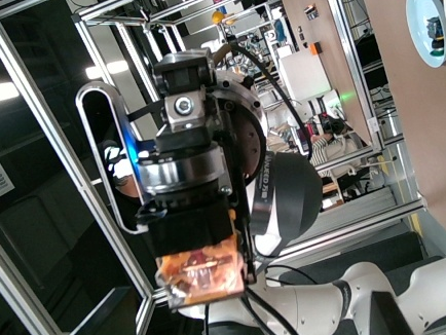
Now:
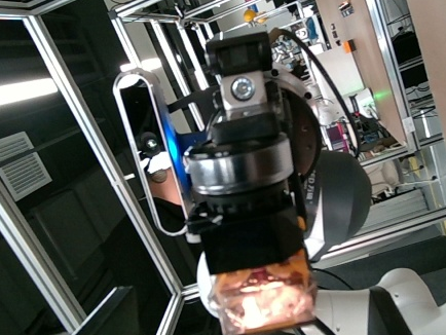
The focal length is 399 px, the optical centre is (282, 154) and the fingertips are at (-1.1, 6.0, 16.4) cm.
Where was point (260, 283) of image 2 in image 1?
[198, 263]
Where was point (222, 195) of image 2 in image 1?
[165, 193]
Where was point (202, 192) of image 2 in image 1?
[149, 191]
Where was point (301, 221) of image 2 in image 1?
[233, 212]
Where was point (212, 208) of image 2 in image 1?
[158, 204]
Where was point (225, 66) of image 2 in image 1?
[170, 86]
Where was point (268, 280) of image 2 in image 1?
[205, 260]
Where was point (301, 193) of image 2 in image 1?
[245, 191]
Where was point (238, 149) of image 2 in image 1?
[178, 156]
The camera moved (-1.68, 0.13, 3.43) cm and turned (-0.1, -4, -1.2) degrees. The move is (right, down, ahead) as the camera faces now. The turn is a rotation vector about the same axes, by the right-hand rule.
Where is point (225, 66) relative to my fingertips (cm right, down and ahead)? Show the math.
Match in image 1: (170, 86)
Lens distortion: small
With the camera's turn undone = (170, 86) rotated by (0.1, 4, 1.2) degrees = (201, 84)
Shift in x = 201 - 225 = -24 px
Pixels from centre = 201 - 282 = -81 px
Depth = (focal length × move right - pixels from centre × move ahead) / shift = (399 × (-1.68) - (-81) × 3.43) / (-24) = (-670.32 - (-277.83)) / (-24) = -392.49 / (-24) = 16.4 cm
Right of the camera = (x - centre x) × depth / focal length = (225 - 282) × 16.4 / 399 = -2.3 cm
Down from the camera = (y - centre y) × depth / focal length = (66 - 154) × 16.4 / 399 = -3.6 cm
From the fingertips = (right, down, depth) - fingertips = (-2.3, -3.6, 16.4) - (-1.1, 6.0, 16.4) = (-1.2, -9.6, 0.0) cm
Between the fingers? no
